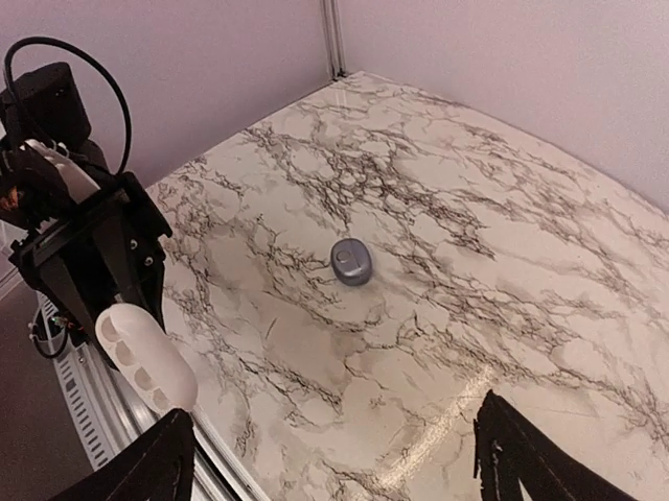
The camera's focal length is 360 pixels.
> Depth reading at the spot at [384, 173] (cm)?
56.3 cm
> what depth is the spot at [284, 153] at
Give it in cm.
63.2 cm
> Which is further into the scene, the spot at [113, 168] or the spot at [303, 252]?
The spot at [113, 168]
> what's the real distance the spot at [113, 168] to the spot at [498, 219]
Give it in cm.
70.2 cm
